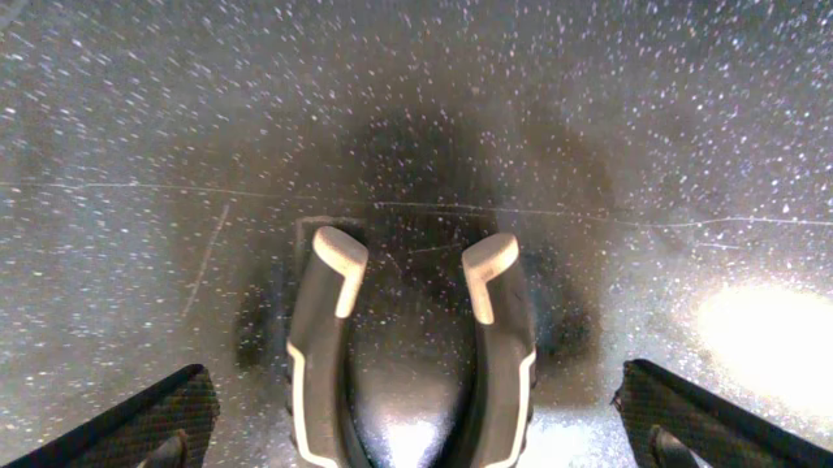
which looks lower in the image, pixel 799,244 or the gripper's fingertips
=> The gripper's fingertips
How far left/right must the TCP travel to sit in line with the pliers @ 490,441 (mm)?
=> Right 19mm
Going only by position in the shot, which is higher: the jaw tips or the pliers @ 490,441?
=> The jaw tips
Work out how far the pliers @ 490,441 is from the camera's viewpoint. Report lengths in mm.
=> 96mm
